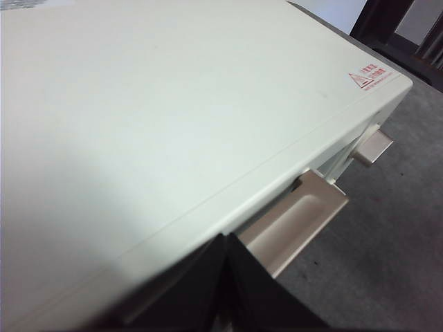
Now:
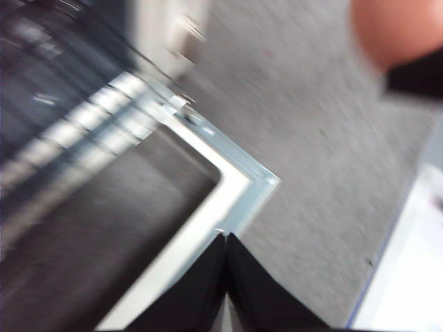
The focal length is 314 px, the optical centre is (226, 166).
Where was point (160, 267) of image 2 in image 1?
out of view
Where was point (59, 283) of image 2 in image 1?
out of view
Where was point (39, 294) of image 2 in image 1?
out of view
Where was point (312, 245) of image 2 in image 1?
out of view
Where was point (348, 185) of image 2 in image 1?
out of view
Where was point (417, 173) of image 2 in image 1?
out of view
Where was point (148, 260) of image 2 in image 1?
out of view
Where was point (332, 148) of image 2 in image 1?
out of view
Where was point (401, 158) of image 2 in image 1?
out of view
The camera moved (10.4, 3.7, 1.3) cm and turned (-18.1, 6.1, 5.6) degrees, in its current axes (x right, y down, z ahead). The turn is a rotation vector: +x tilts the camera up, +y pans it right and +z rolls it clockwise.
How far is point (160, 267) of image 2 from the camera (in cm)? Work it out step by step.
Same point in image 1: out of view, so can't triangulate
Depth by eye ≈ 25.8 cm
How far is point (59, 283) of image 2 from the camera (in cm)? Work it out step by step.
Same point in image 1: out of view, so can't triangulate
Depth by eye ≈ 26.8 cm
